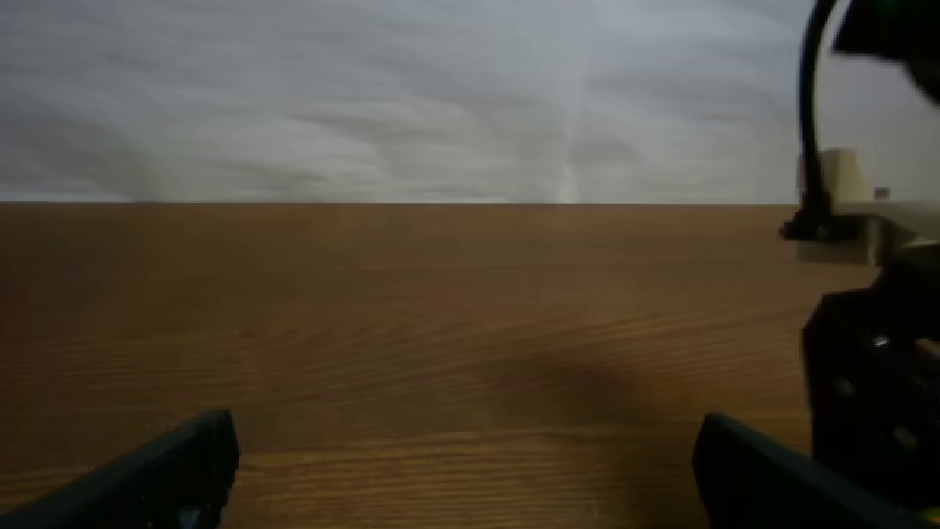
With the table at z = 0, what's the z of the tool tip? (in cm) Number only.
17.6

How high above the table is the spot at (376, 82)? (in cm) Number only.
15.3

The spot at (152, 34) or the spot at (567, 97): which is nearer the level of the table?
spot at (567, 97)

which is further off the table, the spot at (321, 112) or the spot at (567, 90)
spot at (567, 90)

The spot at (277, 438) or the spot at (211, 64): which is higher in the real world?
spot at (211, 64)

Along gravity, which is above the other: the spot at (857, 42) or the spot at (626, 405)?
spot at (857, 42)

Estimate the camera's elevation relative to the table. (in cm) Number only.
25.5

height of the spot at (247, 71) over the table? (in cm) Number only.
16.0

